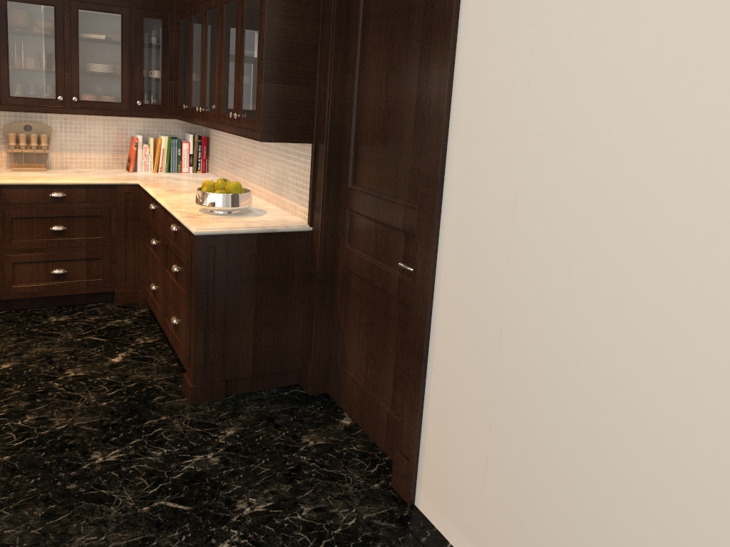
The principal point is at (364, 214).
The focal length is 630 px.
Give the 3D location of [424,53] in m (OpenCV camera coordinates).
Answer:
(0.24, -0.65, 2.54)

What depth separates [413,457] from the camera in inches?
97.3

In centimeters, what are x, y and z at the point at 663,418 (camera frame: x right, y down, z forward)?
(72, 49, 152)

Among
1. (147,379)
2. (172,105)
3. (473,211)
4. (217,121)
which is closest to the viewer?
(473,211)

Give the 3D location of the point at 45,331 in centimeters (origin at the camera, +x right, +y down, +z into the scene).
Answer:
(-202, 75, 399)

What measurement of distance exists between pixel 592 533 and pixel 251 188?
3.04 m

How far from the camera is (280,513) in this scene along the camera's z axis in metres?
2.41

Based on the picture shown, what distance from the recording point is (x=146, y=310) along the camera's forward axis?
450 centimetres

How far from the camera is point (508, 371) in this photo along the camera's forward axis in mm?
2001

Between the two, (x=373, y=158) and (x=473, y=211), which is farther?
(x=373, y=158)

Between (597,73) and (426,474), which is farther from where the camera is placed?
(426,474)

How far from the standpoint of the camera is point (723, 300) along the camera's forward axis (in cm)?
138

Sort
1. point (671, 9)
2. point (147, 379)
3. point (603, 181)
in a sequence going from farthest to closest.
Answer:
point (147, 379) > point (603, 181) > point (671, 9)

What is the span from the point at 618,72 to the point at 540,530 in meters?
1.35

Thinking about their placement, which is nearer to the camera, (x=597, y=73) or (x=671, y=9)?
(x=671, y=9)

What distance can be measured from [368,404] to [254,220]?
1.12 metres

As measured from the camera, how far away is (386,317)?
9.39ft

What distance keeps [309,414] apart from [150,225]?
179 cm

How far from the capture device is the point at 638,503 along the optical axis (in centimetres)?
158

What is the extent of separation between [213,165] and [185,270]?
1891mm

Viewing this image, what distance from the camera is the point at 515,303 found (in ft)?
6.46

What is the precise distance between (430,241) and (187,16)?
2.99 m

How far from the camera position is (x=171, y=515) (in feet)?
7.73
